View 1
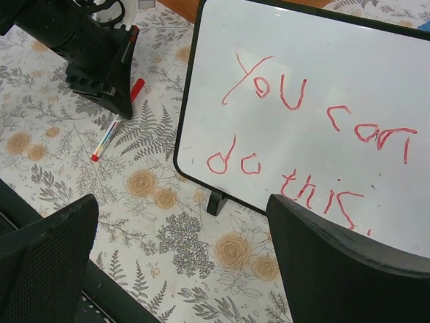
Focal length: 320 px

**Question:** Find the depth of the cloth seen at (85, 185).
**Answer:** around 41.7 centimetres

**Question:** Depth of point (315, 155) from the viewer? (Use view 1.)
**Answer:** around 31.1 centimetres

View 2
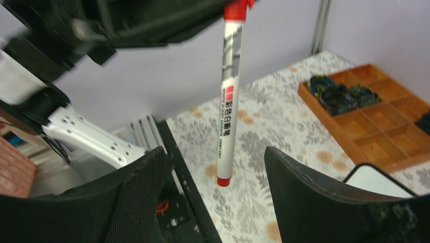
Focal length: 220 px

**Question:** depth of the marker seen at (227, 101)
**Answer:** around 12.1 centimetres

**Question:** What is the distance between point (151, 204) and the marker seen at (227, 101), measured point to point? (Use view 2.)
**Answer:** around 6.8 centimetres

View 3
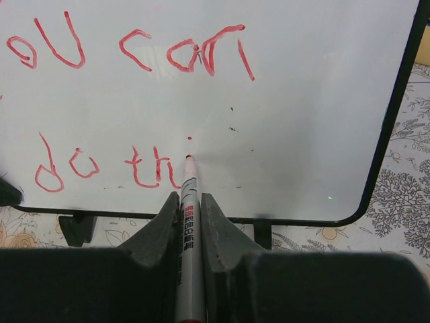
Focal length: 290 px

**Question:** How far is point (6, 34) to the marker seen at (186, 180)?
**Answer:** around 13.9 centimetres

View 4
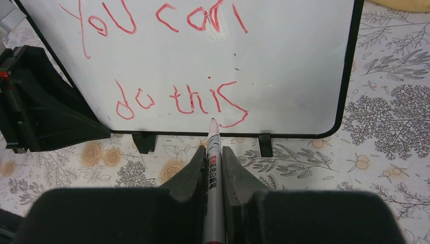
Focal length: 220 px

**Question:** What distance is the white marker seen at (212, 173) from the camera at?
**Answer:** around 11.3 centimetres

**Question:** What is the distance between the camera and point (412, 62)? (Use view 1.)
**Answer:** around 25.2 centimetres

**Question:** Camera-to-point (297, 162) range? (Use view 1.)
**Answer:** around 32.2 centimetres

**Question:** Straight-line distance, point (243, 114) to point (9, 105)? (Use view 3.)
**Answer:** around 16.1 centimetres

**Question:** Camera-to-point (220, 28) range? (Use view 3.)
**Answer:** around 15.6 centimetres

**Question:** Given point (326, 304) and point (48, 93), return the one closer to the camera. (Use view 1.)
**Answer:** point (326, 304)

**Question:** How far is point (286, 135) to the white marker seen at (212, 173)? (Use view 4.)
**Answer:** around 14.5 centimetres

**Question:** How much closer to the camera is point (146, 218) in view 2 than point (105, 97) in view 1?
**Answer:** 27.7 centimetres

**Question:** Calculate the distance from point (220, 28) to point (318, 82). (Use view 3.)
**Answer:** around 6.3 centimetres

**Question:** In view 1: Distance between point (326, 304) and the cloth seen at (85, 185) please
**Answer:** around 38.6 centimetres

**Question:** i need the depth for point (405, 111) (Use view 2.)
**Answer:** around 62.3 centimetres

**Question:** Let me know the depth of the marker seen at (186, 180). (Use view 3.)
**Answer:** around 16.8 centimetres

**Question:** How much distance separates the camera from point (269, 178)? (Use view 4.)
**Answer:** around 25.0 centimetres

